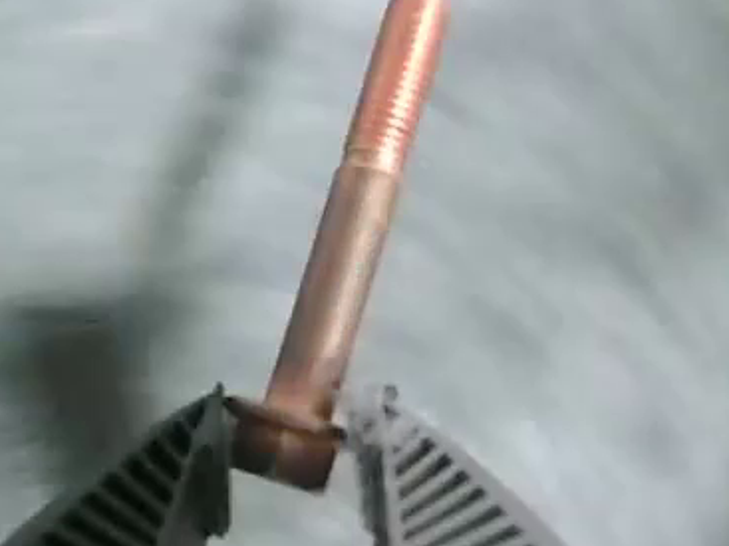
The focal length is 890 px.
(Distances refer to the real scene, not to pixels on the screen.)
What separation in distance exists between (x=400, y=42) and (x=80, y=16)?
0.062 meters

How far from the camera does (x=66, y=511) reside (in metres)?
0.102

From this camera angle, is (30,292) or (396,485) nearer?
(396,485)

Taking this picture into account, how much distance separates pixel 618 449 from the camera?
6.57 inches

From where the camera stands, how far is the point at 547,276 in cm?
16.7

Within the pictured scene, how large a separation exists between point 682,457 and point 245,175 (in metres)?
0.094

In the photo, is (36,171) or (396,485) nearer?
(396,485)

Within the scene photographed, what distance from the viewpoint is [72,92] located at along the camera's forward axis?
6.18 inches

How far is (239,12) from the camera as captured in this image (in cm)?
16.3

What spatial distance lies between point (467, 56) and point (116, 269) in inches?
2.95

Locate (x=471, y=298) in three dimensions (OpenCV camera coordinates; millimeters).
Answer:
(19, 5, 165)

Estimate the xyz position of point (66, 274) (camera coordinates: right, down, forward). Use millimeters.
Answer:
(-53, 0, 154)

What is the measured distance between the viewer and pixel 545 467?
0.540 ft

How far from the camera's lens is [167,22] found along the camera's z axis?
0.527 feet

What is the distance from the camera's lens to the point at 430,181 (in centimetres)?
16.5

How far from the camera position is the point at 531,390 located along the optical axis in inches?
6.51

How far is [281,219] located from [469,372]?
4.4 cm

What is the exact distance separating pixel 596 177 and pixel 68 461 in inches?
4.24

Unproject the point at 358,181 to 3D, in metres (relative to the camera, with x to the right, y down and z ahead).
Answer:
(-0.001, -0.013, 0.130)

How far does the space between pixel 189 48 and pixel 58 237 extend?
0.136 feet

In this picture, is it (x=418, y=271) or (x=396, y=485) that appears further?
(x=418, y=271)
